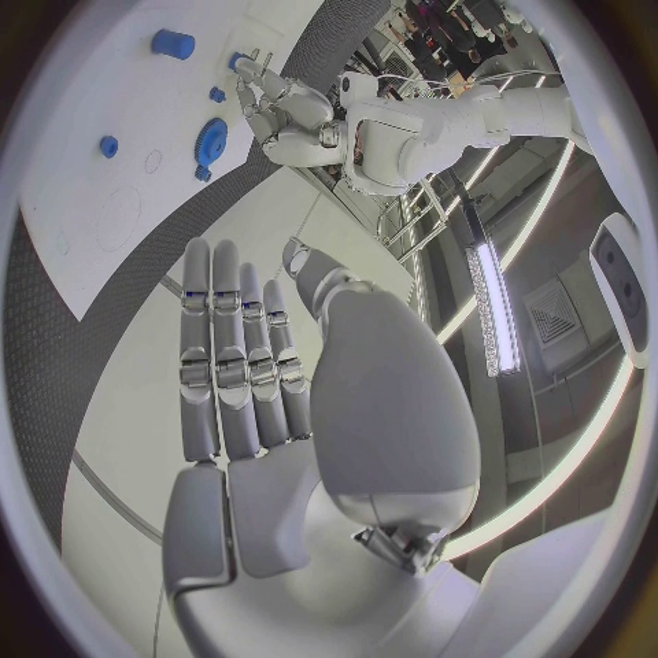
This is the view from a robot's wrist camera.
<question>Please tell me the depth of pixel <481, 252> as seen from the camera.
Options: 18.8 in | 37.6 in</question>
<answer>18.8 in</answer>
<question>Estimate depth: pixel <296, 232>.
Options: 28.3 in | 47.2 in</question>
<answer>47.2 in</answer>
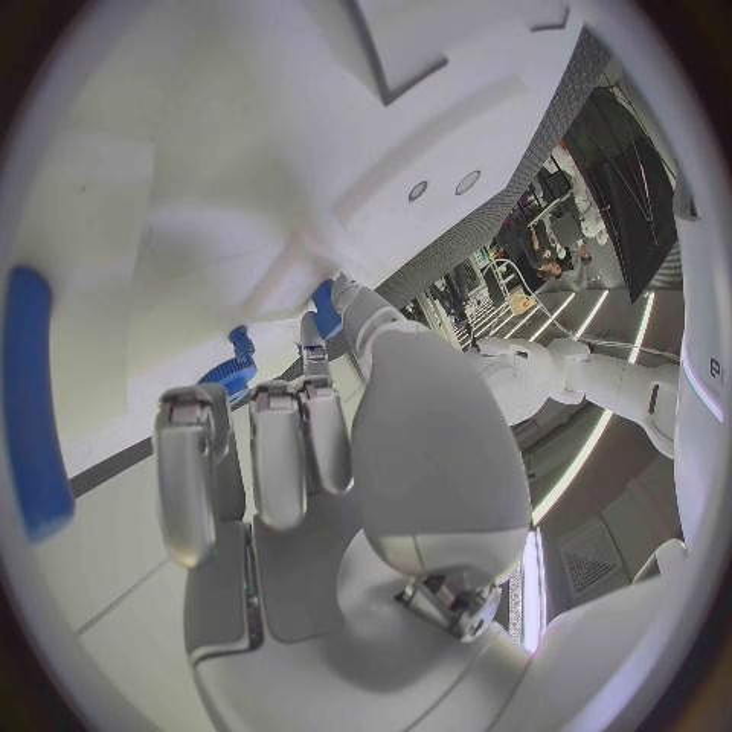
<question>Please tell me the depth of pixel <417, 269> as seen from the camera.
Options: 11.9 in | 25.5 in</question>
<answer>11.9 in</answer>
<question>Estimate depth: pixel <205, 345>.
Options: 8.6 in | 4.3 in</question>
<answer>4.3 in</answer>
